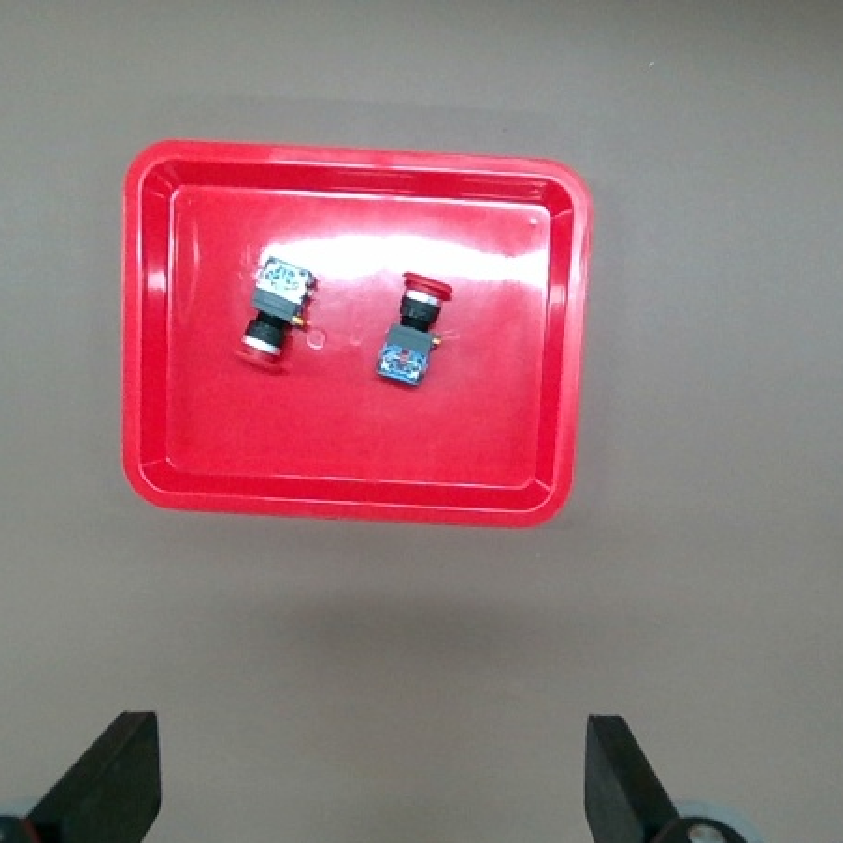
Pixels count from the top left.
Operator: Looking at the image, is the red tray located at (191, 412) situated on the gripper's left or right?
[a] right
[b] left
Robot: b
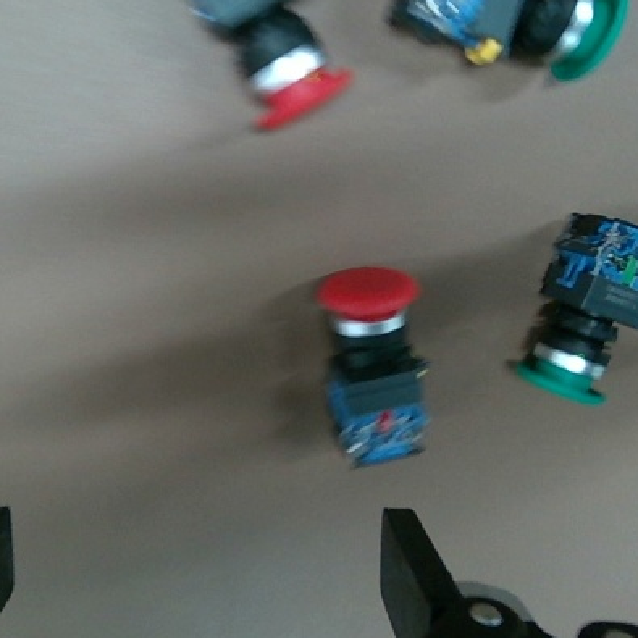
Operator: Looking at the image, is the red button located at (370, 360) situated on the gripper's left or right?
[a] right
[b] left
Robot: a
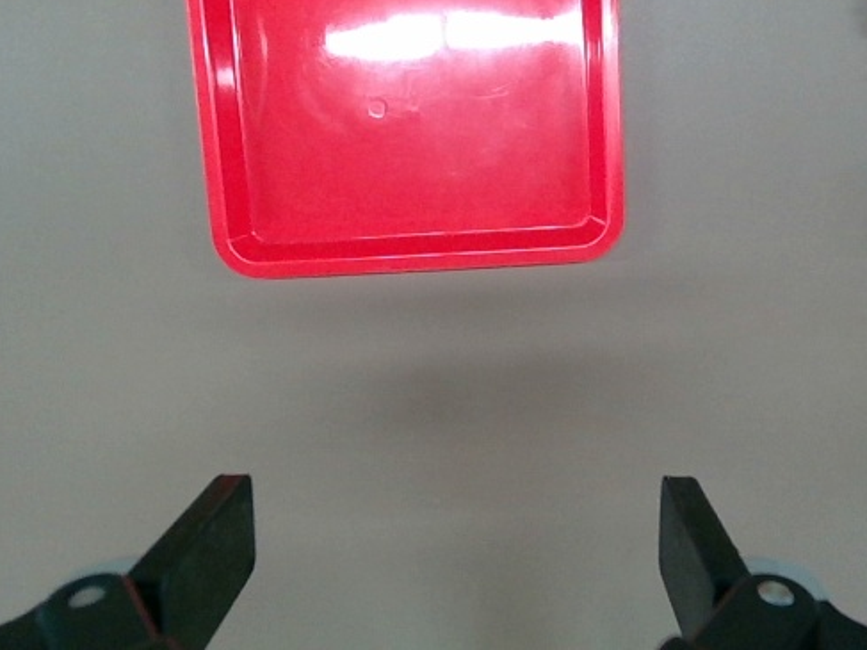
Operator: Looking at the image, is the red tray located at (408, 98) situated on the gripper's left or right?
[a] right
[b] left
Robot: b
